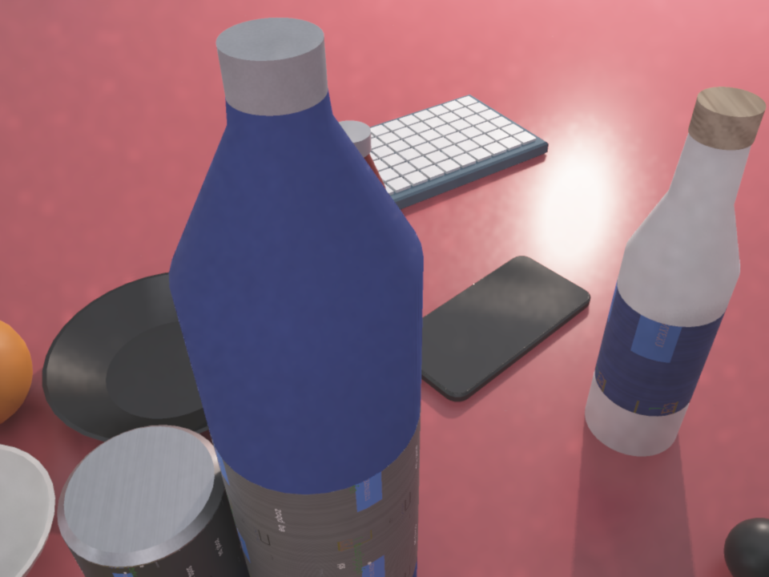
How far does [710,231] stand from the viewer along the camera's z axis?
0.367m

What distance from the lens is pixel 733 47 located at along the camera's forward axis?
3.067 ft

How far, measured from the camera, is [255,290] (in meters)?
0.220

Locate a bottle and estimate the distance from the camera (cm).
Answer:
(674,283), 38.0 cm

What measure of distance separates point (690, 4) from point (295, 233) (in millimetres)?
1027

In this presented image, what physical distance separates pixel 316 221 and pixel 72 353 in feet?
1.228

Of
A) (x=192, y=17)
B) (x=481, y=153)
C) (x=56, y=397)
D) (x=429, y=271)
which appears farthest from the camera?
(x=192, y=17)

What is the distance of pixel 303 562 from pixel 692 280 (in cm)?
23.5

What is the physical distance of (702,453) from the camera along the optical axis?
0.471 metres

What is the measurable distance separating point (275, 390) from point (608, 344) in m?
0.264

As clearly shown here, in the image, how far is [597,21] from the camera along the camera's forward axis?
1.008m

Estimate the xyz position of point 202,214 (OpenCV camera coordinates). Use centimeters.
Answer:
(-5.6, -2.3, 22.8)

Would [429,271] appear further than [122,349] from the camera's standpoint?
Yes

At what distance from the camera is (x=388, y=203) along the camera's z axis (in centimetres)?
24.1

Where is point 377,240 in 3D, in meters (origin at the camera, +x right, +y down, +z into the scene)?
(-0.002, -0.015, 0.230)

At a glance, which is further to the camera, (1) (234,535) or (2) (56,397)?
(2) (56,397)

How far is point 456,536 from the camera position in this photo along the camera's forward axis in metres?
0.430

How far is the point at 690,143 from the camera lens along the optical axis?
0.352 m
